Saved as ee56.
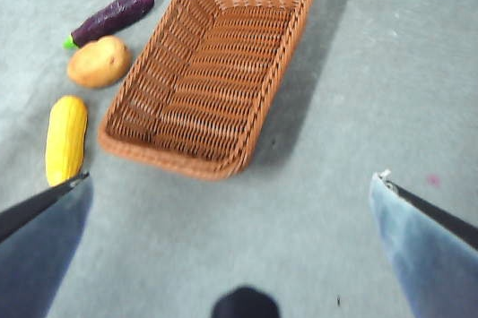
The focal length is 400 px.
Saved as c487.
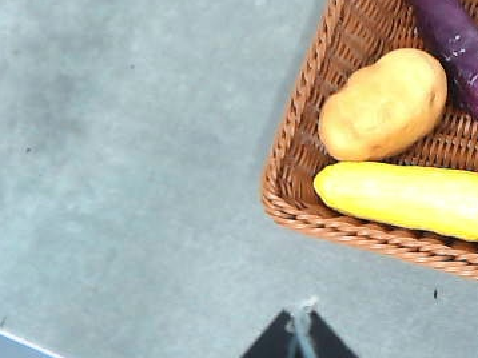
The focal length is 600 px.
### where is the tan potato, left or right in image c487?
right

